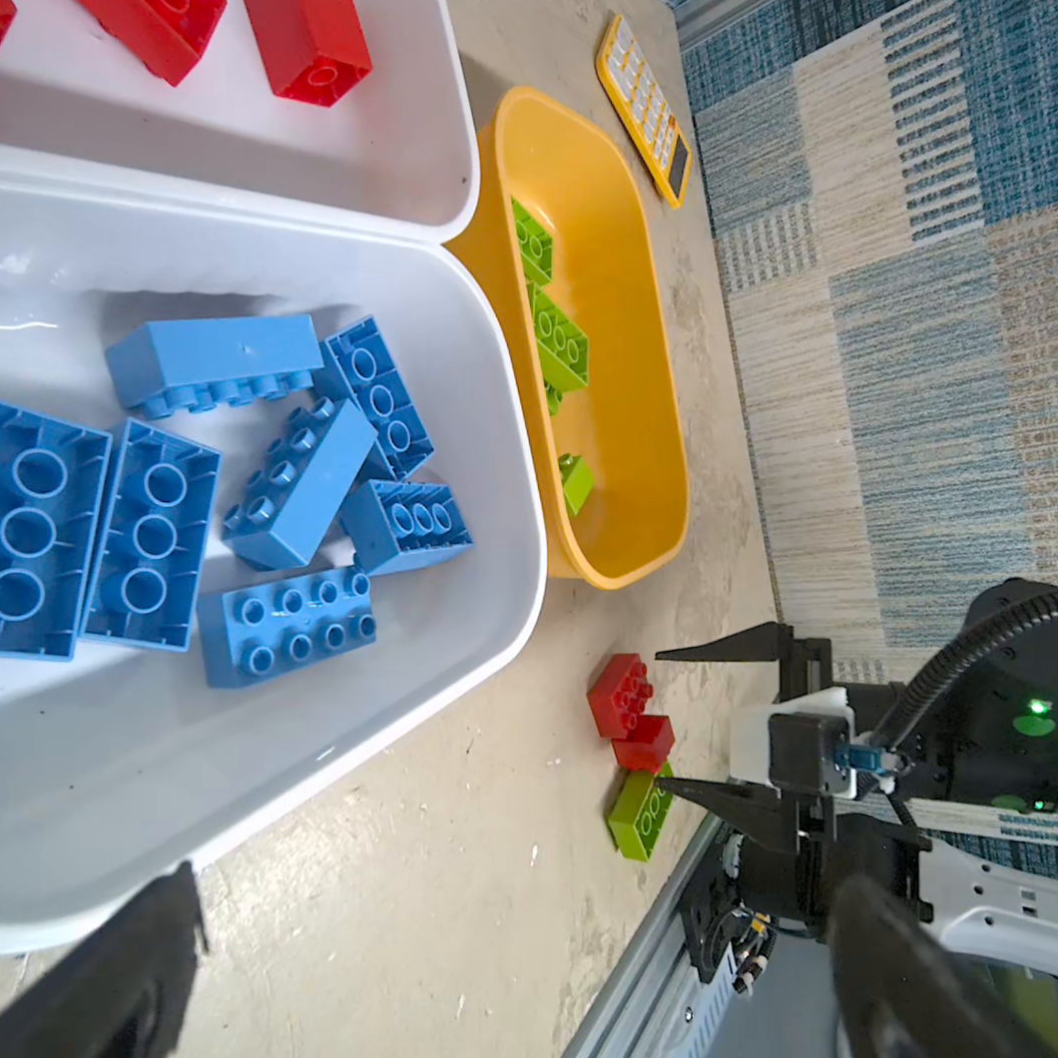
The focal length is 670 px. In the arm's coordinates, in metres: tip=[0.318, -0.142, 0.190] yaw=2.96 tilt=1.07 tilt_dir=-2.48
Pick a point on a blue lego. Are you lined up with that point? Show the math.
Blue lego: pixel (31, 465)
Where the gripper would land if lowered straight down: (105, 828)
Gap right in the picture ≈ -0.025 m
Gap up in the picture ≈ 0.093 m
Picture right, in the arm's axes = (cos(yaw), sin(yaw)) = (cos(2.96), sin(2.96)) = (-0.984, 0.181)
Picture up, in the arm's axes = (-sin(yaw), cos(yaw)) = (-0.181, -0.984)
Move = gap right × picture right + gap up × picture up = -0.025 × (-0.984, 0.181) + 0.093 × (-0.181, -0.984) = (0.008, -0.096) m
Target = tip + move = (0.318, -0.142) + (0.008, -0.096) = (0.326, -0.238) m
Length of the move = √(0.008² + (-0.096)²) = 0.096 m
Lined up (within 0.02 m)? 0.096 ≥ 0.02, so no
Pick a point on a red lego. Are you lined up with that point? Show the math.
Red lego: pixel (310, 41)
Where the gripper would land if lowered straight down: (105, 828)
Gap right in the picture ≈ 0.037 m
Gap up in the picture ≈ 0.273 m
Picture right, in the arm's axes = (cos(yaw), sin(yaw)) = (cos(2.96), sin(2.96)) = (-0.984, 0.181)
Picture up, in the arm's axes = (-sin(yaw), cos(yaw)) = (-0.181, -0.984)
Move = gap right × picture right + gap up × picture up = 0.037 × (-0.984, 0.181) + 0.273 × (-0.181, -0.984) = (-0.086, -0.262) m
Target = tip + move = (0.318, -0.142) + (-0.086, -0.262) = (0.232, -0.404) m
Length of the move = √((-0.086)² + (-0.262)²) = 0.276 m
Lined up (within 0.02 m)? 0.276 ≥ 0.02, so no
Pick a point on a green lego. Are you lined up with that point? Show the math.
Green lego: pixel (637, 818)
Where the gripper would land if lowered straight down: (105, 828)
Gap right in the picture ≈ 0.331 m
Gap up in the picture ≈ -0.034 m
Picture right, in the arm's axes = (cos(yaw), sin(yaw)) = (cos(2.96), sin(2.96)) = (-0.984, 0.181)
Picture up, in the arm's axes = (-sin(yaw), cos(yaw)) = (-0.181, -0.984)
Move = gap right × picture right + gap up × picture up = 0.331 × (-0.984, 0.181) + (-0.034) × (-0.181, -0.984) = (-0.320, 0.093) m
Target = tip + move = (0.318, -0.142) + (-0.320, 0.093) = (-0.002, -0.049) m
Length of the move = √((-0.320)² + 0.093²) = 0.333 m
Lined up (within 0.02 m)? 0.333 ≥ 0.02, so no
